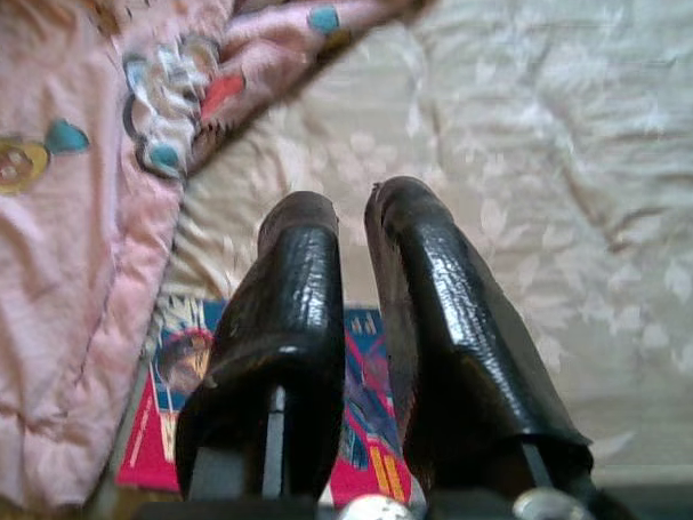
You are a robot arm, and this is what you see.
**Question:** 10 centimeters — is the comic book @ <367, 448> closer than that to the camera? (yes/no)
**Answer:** No.

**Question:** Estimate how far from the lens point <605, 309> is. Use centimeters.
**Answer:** The camera is 37.0 centimeters from point <605, 309>.

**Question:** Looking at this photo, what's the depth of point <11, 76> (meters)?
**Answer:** 0.565 meters or so.

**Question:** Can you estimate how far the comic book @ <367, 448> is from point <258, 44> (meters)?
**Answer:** approx 0.451 meters

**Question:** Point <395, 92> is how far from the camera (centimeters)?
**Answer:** The depth is 53.8 centimeters.

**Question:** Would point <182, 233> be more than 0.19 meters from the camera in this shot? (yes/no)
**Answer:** Yes.

